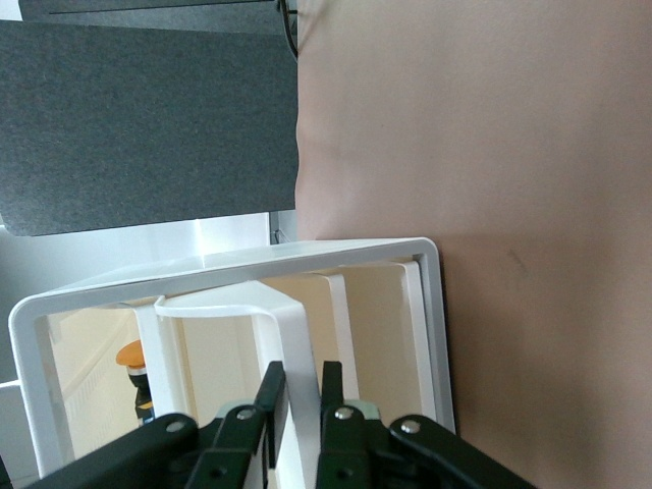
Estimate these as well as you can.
pixel (x=327, y=146) distance from lens:
54.5 cm
lens-to-pixel (x=553, y=82) distance:
20.9 cm
pixel (x=573, y=414) camera depth:
22.2 cm
less depth (pixel (x=522, y=164) vs pixel (x=454, y=240)):
pixel (x=522, y=164)
relative depth pixel (x=288, y=26) wrt pixel (x=588, y=63):
41.2 cm
